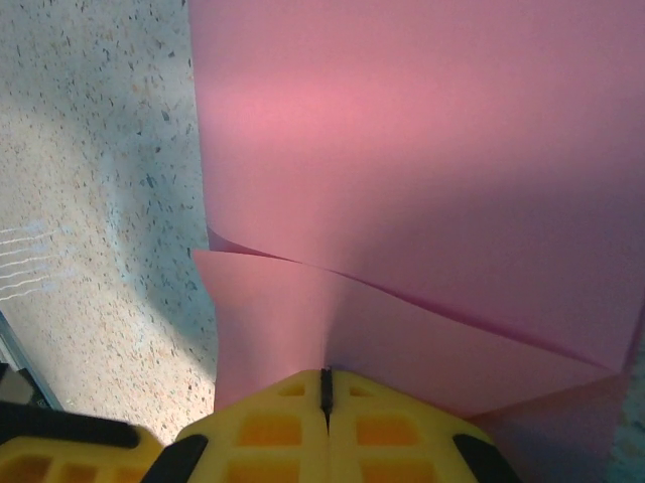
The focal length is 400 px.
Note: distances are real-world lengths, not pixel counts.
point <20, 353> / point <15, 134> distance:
14.2 inches
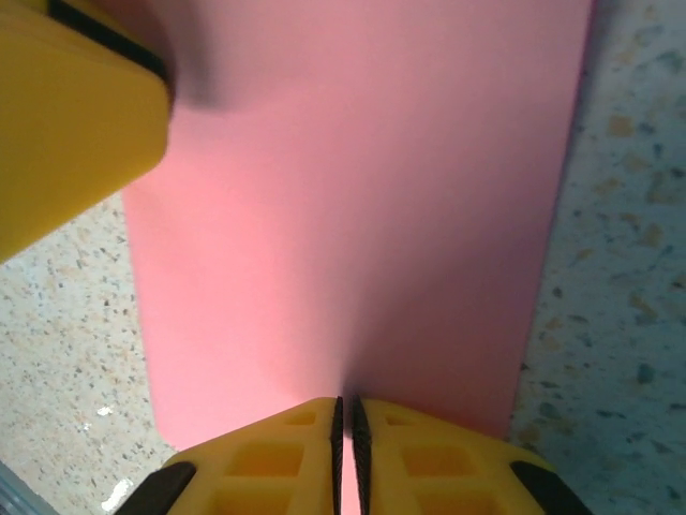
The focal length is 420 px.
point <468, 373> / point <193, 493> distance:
1.9 inches
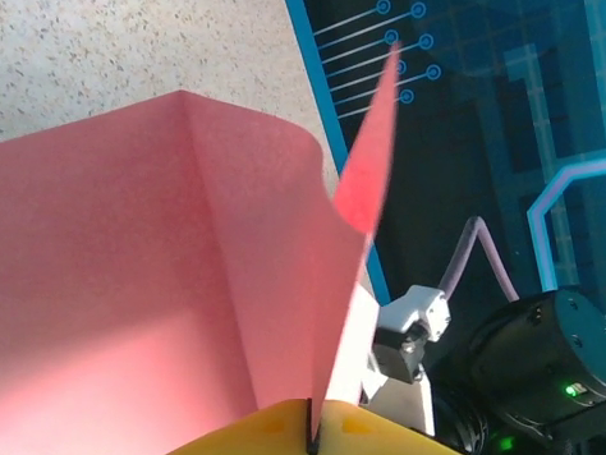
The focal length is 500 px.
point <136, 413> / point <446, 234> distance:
20.7 inches
